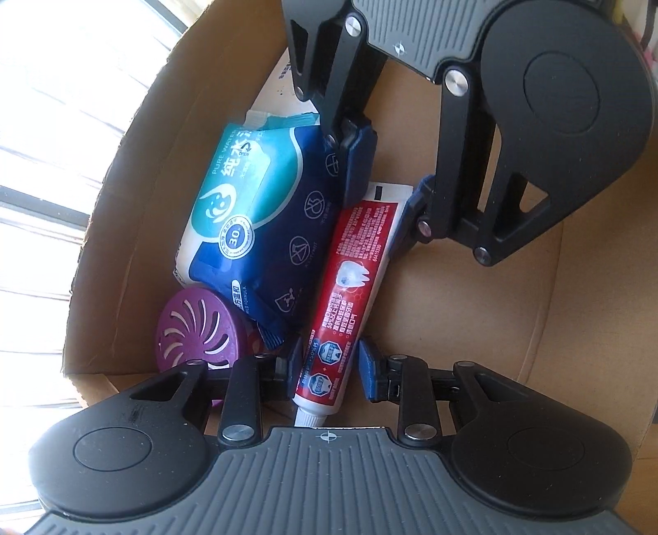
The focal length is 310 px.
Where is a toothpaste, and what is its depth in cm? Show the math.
Location: (357, 262)
Endpoints: (320, 295), (369, 311)
Size in the image = sqrt((369 - 320)^2 + (311 - 295)^2) = 52 px
Physical size ≈ 2.4 cm
Distance from the camera = focal length * physical size / size in the image = 310 * 2.4 / 52 = 14.3 cm
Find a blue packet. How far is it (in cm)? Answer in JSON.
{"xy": [257, 236], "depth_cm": 12.8}
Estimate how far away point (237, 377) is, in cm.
8.8
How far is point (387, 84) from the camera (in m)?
0.192
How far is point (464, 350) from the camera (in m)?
0.150
